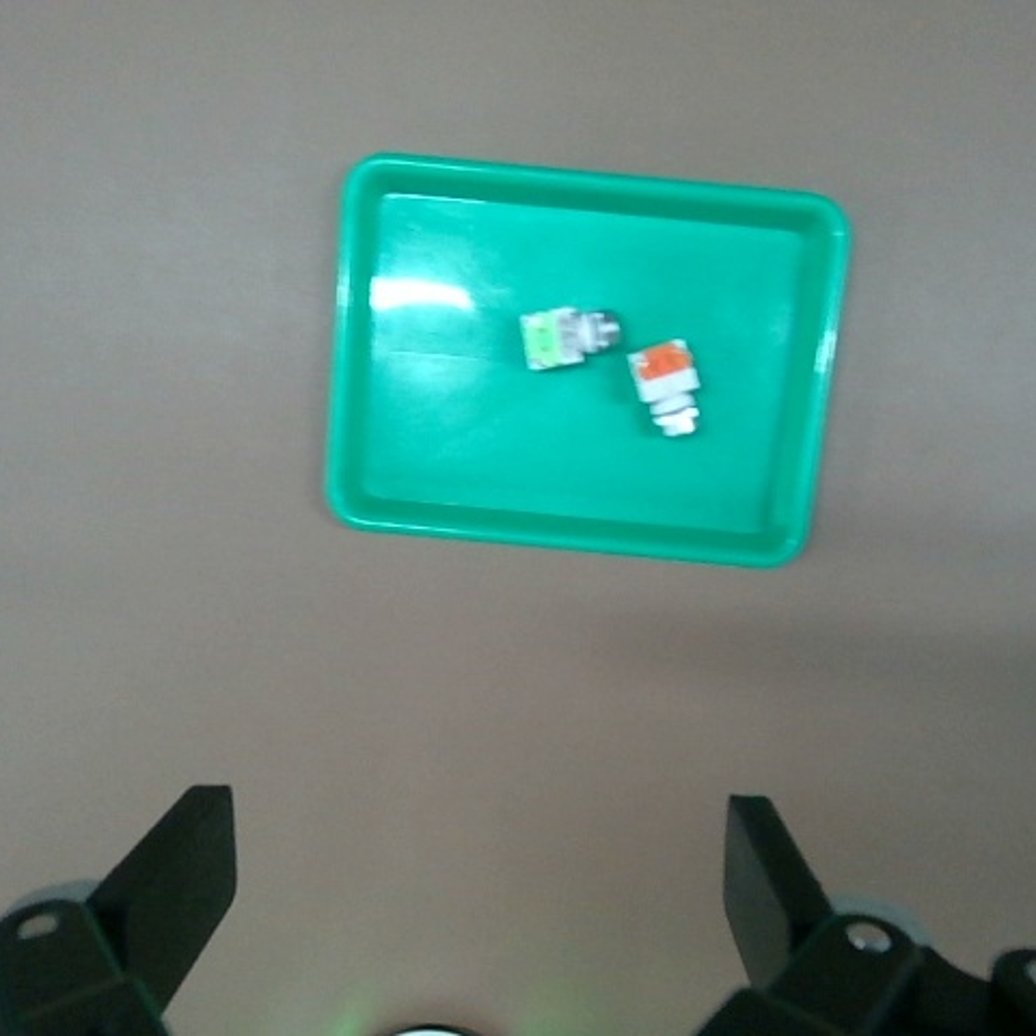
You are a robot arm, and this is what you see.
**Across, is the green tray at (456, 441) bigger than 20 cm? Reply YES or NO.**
YES

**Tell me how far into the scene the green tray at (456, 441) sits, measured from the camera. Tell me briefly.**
The distance from the camera to the green tray at (456, 441) is 601 mm.

